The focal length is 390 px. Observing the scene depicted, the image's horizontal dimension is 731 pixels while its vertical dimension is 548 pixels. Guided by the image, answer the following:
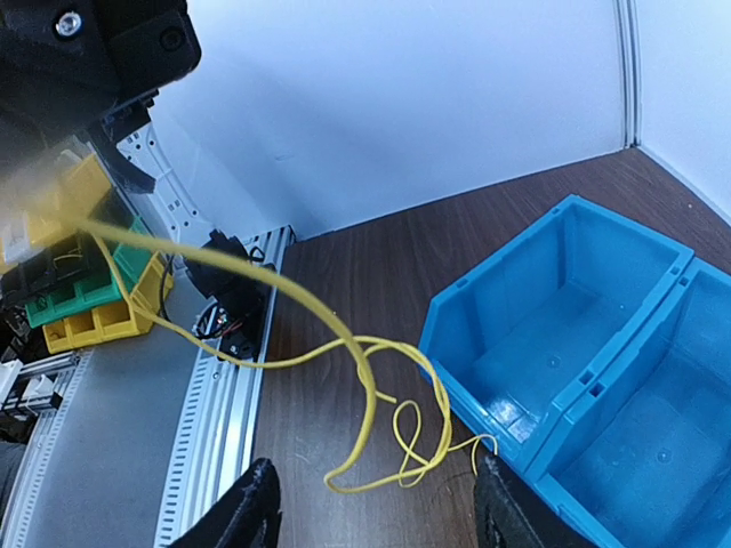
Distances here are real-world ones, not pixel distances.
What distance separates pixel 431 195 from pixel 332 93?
0.262m

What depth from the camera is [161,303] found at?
0.665 metres

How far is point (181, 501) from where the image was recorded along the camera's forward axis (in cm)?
36.7

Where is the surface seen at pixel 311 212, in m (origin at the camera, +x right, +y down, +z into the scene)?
(-0.113, -0.110, 0.722)

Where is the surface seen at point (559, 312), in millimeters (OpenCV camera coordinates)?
(213, 46, 404)

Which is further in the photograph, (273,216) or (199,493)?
(273,216)

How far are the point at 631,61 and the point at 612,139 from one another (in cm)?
17.1

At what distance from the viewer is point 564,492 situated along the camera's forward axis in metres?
0.228

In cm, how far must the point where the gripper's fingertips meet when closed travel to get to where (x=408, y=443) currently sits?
29.4

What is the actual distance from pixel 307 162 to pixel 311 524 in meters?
0.554

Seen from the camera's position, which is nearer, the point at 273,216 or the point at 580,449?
the point at 580,449

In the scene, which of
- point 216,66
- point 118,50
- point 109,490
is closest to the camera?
point 118,50

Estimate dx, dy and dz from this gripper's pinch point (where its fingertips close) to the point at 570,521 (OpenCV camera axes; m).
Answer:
(0.143, 0.127, 0.123)

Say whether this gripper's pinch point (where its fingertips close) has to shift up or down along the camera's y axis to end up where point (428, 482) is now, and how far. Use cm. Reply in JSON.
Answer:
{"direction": "down", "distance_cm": 14.1}

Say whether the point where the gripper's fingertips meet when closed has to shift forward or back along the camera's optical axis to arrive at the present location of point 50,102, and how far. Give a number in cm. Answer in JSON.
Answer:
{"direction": "back", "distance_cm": 3.2}

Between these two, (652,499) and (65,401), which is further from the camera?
(65,401)

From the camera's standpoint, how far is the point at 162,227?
0.711 metres

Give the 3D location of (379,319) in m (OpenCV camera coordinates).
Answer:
(0.011, 0.062, 0.499)

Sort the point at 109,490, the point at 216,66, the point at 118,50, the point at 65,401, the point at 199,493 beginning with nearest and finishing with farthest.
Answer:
the point at 118,50 → the point at 199,493 → the point at 109,490 → the point at 216,66 → the point at 65,401

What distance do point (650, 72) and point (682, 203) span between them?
25.7cm

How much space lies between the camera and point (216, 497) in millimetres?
364

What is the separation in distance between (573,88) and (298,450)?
0.718 m

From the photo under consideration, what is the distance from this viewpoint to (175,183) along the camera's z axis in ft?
1.449

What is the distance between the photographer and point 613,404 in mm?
261

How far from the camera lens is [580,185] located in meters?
0.565

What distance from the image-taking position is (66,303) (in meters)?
0.610

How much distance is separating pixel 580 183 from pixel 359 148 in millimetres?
383
